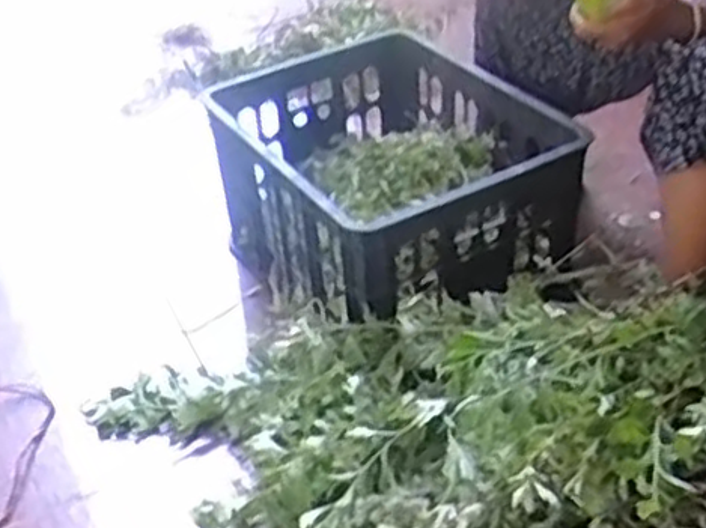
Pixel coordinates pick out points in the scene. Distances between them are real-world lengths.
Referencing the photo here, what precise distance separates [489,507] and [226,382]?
1.485 feet

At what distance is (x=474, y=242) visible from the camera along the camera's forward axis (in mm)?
1315

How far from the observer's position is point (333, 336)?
1.243 metres

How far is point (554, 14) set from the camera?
4.783 feet

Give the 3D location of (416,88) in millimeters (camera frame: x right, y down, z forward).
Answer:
(108, -301, 1674)

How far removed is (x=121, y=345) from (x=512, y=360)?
0.651m

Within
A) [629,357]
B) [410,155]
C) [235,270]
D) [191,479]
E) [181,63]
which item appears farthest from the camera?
[181,63]

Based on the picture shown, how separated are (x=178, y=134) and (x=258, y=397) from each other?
0.981 m

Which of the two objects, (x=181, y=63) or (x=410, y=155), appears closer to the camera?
(x=410, y=155)

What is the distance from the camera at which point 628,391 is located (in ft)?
3.288

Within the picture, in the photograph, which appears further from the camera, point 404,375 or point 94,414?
point 94,414

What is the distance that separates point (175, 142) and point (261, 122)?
508 mm

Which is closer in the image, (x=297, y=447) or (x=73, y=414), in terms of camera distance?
(x=297, y=447)

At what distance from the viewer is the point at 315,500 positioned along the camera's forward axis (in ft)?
3.368

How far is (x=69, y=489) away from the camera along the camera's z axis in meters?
1.214

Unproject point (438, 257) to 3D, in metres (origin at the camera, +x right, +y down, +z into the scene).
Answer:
(0.116, -0.008, 1.322)

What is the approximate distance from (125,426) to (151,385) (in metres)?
0.072

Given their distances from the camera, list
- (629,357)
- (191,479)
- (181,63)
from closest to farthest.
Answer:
(629,357)
(191,479)
(181,63)

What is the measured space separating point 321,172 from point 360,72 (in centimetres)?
23.1

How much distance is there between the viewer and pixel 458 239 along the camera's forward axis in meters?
1.324

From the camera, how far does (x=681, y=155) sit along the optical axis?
1105 mm

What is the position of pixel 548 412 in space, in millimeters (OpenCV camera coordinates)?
(205, 156, 1021)

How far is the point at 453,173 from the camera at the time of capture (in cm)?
151.0
